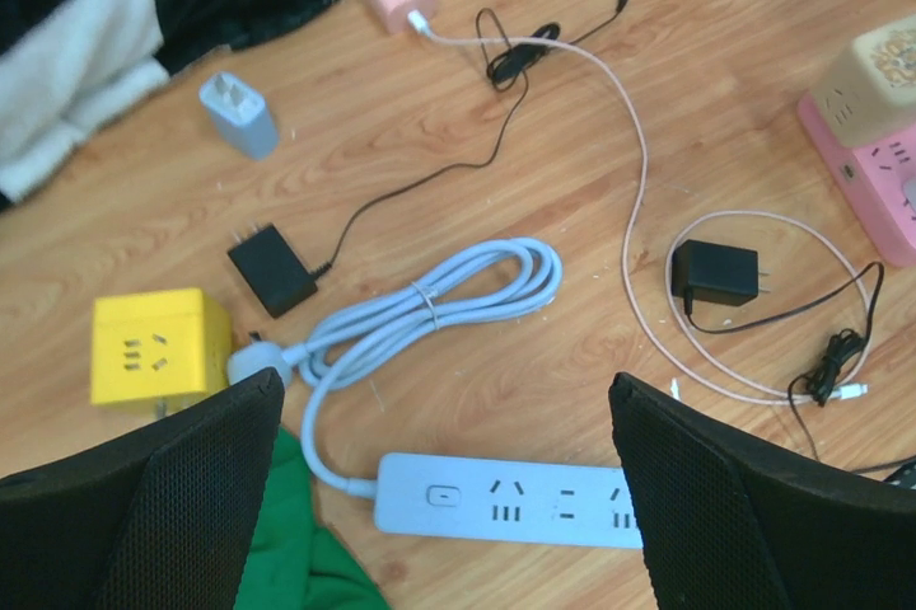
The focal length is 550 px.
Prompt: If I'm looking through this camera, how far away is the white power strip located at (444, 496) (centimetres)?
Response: 30.7

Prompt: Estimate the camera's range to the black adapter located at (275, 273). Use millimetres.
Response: 341

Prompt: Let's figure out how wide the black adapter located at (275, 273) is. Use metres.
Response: 0.033

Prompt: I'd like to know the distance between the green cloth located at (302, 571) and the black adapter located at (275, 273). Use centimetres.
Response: 17.2

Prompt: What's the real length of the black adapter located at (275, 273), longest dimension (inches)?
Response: 2.1

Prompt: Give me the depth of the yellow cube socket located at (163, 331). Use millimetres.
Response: 293

